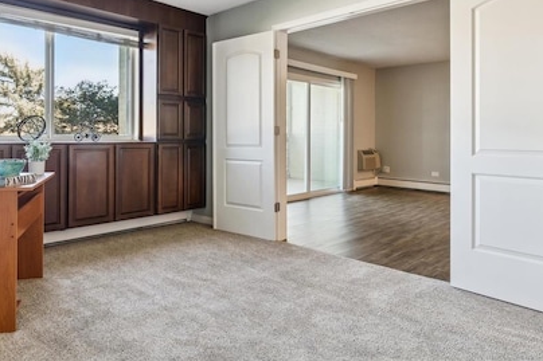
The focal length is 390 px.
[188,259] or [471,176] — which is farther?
[188,259]

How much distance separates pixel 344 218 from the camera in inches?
211

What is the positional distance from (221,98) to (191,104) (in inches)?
19.0

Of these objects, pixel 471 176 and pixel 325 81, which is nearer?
pixel 471 176

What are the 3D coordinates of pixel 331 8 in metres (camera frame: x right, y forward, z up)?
(0.54, 3.50, 1.58)

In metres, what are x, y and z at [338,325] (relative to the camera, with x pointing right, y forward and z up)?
(0.35, 2.27, -0.79)

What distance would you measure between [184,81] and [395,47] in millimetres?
4022

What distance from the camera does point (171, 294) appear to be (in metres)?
2.58

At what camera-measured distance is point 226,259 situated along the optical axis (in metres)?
3.37

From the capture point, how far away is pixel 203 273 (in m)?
3.02

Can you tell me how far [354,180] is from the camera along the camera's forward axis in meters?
8.21

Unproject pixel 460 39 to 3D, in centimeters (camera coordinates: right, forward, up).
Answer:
(129, 277, 99)

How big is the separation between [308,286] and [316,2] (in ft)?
8.37

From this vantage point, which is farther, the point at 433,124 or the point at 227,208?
the point at 433,124

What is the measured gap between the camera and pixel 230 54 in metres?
4.23

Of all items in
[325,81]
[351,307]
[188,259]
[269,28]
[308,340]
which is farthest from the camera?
[325,81]

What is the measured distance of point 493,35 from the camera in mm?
2629

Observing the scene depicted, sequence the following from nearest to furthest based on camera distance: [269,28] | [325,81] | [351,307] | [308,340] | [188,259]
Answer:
[308,340] < [351,307] < [188,259] < [269,28] < [325,81]

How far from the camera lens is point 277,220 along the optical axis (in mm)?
4038

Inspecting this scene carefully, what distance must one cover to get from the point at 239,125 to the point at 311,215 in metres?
1.91

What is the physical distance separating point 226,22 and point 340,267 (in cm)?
303

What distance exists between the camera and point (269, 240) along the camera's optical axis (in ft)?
13.2

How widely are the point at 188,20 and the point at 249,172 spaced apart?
2.03 meters
